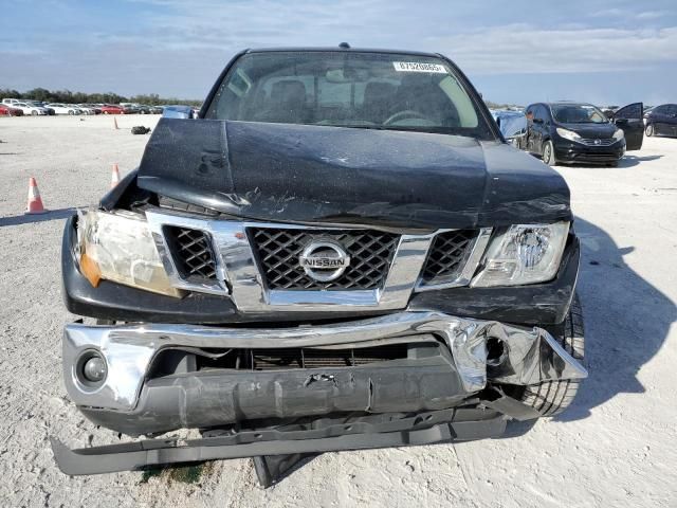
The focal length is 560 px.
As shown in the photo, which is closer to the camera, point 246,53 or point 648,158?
point 246,53

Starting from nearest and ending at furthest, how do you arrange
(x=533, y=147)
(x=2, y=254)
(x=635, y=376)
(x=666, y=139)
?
(x=635, y=376)
(x=2, y=254)
(x=533, y=147)
(x=666, y=139)

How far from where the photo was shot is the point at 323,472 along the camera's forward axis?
90.1 inches

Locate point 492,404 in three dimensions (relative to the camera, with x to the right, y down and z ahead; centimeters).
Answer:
(59, 58, 213)

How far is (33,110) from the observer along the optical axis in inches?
2050

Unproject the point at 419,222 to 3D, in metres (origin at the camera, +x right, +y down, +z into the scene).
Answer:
(0.28, -0.11, 1.90)

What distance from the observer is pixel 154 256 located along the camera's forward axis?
189 cm

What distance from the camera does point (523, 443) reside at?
250 cm

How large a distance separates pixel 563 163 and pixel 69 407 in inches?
484

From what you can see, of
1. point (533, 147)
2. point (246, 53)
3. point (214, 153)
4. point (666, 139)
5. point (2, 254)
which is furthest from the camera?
point (666, 139)

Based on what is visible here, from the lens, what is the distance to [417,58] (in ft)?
12.1

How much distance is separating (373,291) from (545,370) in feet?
2.27

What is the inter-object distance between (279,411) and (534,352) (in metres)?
0.93

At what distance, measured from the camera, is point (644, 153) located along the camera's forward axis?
15.6 metres

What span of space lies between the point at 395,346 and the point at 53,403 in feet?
5.94

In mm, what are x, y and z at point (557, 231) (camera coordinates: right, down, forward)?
(836, -87, 2115)

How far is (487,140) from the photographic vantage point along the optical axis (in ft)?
10.2

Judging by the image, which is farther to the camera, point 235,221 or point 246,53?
point 246,53

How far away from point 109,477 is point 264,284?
1.12 m

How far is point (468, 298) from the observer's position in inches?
77.6

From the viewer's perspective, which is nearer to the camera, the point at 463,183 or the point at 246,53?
the point at 463,183

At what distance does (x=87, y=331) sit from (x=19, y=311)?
240 centimetres

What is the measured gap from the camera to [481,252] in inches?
78.9
